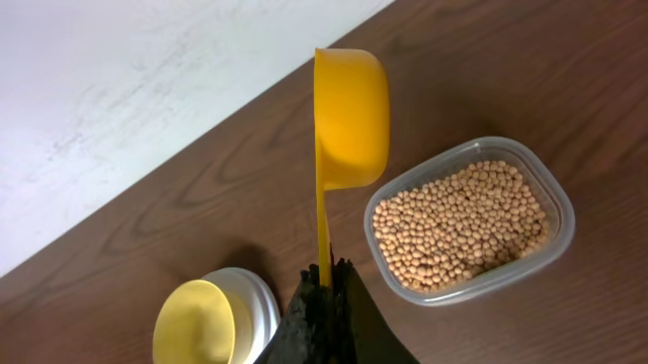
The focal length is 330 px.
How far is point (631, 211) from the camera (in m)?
0.287
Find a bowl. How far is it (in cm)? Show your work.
Position in the image: (491, 148)
Endpoints: (378, 265), (555, 181)
Size in pixels = sqrt((555 - 378)^2 + (265 - 181)^2) = 196 px
True size: about 16.0 cm
Distance = focal length * true size / size in pixels = 330 * 16.0 / 196 = 26.9 cm
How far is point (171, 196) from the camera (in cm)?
57.7
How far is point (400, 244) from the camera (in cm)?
30.1
